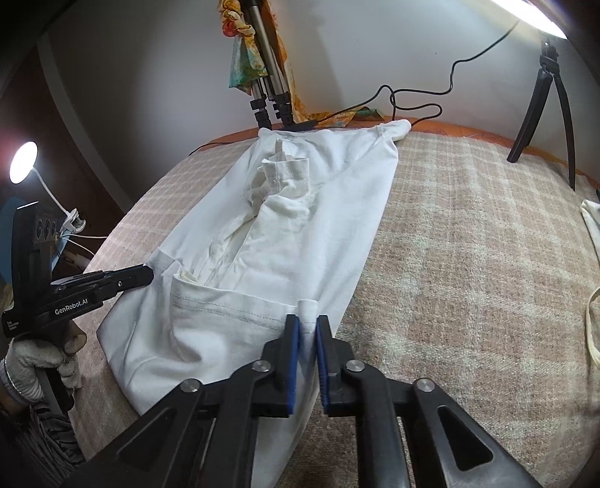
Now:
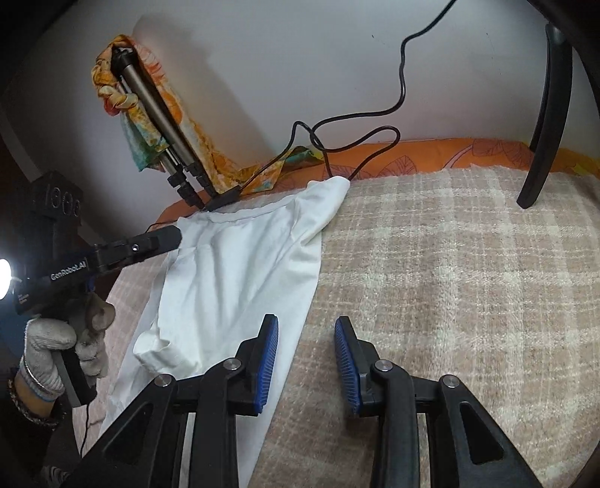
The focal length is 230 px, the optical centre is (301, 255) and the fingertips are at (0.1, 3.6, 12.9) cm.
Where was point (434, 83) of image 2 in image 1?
[467, 90]
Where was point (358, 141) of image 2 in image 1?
[416, 107]
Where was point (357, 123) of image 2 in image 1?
[419, 96]
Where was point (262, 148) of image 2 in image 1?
[335, 102]
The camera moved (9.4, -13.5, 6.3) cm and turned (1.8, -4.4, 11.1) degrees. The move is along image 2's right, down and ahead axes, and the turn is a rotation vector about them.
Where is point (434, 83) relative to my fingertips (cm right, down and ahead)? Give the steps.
Match in image 1: (467, 90)
Lens distortion: too large to triangulate
Depth ≈ 15.3 cm
Right of the camera ≈ 13.6 cm
Down from the camera ≈ -17.5 cm
From the fingertips = (right, down, depth) - fingertips = (13.6, -17.5, 15.3) - (0.1, 3.6, 12.9) = (13.5, -21.1, 2.4) cm
If I closed now, would that point be between the fingertips? no
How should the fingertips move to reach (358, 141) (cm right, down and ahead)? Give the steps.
Match in image 1: (416, 107)
Lens distortion: too large to triangulate
Depth ≈ 23.9 cm
Right of the camera ≈ 6.7 cm
Down from the camera ≈ -13.3 cm
From the fingertips = (right, down, depth) - fingertips = (6.7, -13.3, 23.9) - (0.1, 3.6, 12.9) = (6.6, -16.9, 11.0) cm
If I closed now, would that point be between the fingertips? no
